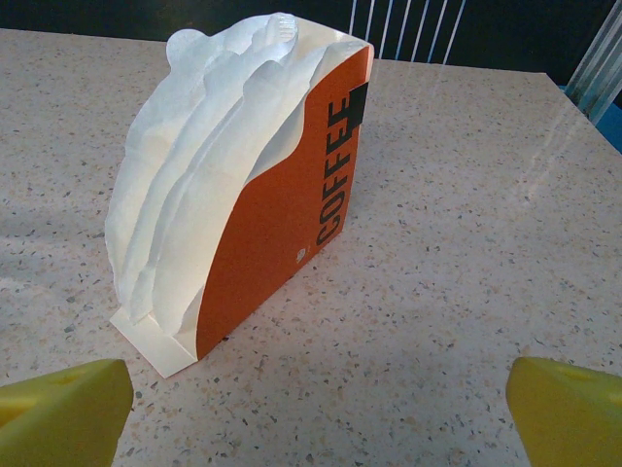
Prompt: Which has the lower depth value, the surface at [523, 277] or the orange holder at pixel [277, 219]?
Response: The orange holder at pixel [277, 219]

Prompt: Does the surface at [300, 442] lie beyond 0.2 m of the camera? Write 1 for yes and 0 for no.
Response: 0

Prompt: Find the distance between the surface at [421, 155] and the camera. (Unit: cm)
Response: 30.4 cm

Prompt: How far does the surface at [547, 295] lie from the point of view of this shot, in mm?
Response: 218 mm

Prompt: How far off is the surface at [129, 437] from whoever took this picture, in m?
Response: 0.152 m

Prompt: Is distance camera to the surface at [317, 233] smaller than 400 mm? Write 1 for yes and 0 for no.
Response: 1

